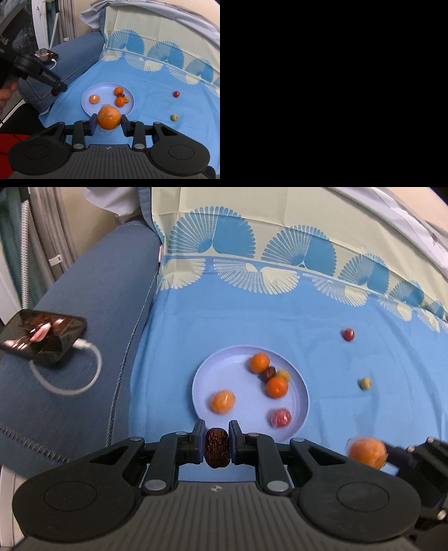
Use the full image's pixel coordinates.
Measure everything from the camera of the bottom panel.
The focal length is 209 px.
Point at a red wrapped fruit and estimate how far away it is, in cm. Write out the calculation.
Location: (280, 417)
Endpoints: (269, 421), (291, 415)
Size in the image = sqrt((291 - 269)**2 + (421 - 415)**2) = 23 px
True size ~ 3.5 cm
Depth = focal length * true size / size in the image = 209 * 3.5 / 23 = 31.8 cm
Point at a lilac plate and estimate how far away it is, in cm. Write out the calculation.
Location: (224, 369)
Endpoints: (193, 379), (309, 403)
Size in the image = sqrt((309 - 193)**2 + (403 - 379)**2) = 118 px
True size ~ 20.0 cm
Depth = focal length * true size / size in the image = 209 * 20.0 / 118 = 35.4 cm
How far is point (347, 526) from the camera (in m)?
0.036
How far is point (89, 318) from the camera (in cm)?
24.8
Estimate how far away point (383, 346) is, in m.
0.454
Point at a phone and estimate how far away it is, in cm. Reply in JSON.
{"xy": [42, 339], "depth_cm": 18.6}
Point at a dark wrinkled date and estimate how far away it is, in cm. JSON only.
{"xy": [217, 448], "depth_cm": 11.7}
